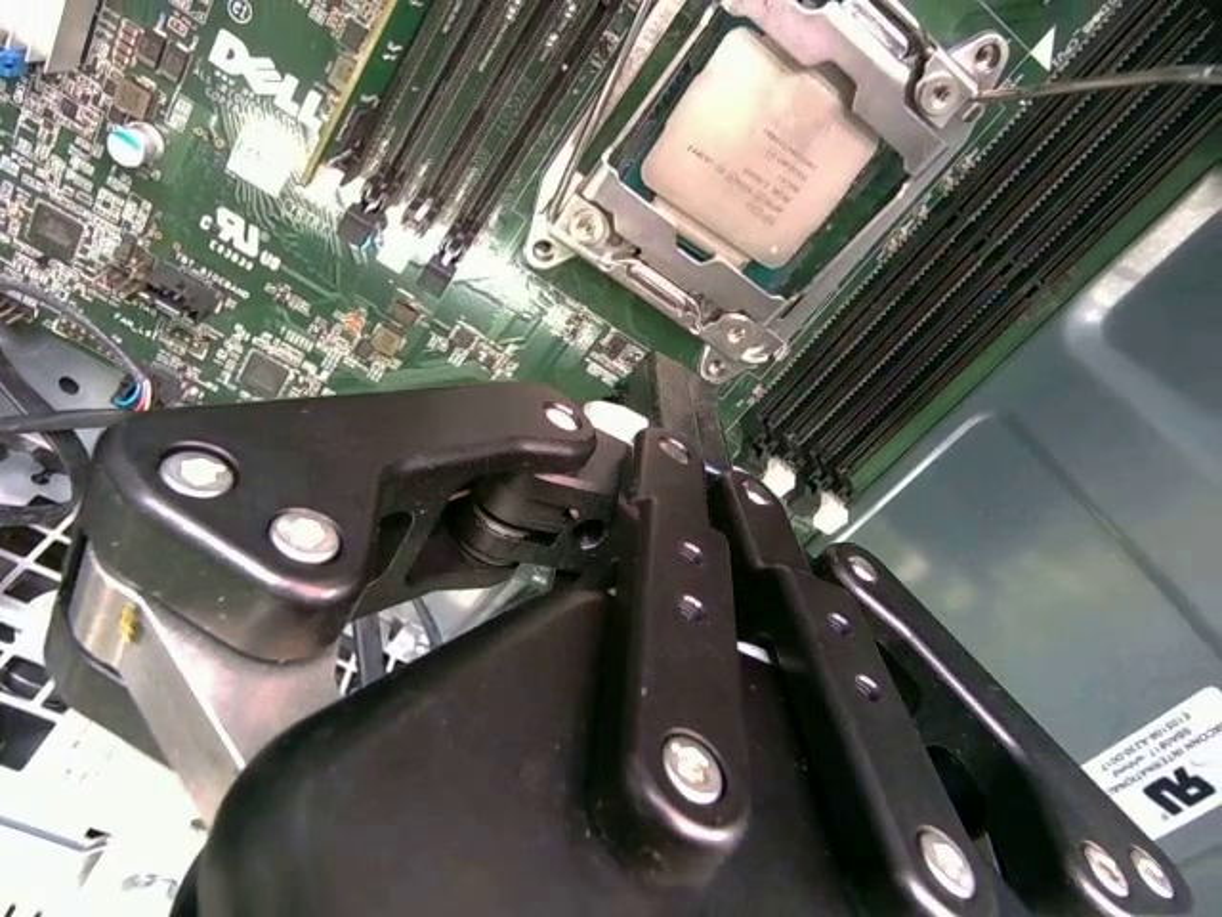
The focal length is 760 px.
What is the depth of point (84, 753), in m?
0.19
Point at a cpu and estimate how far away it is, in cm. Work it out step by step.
Position in the image: (774, 161)
Edges: (682, 97), (840, 202)
Apparent span = √((840 - 682)² + (202 - 97)²) = 190 px
Real span ≈ 4.4 cm
Depth = focal length × real span / apparent span = 760 × 4.4 / 190 = 17.6 cm
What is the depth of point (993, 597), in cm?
17.4
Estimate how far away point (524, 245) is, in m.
0.19
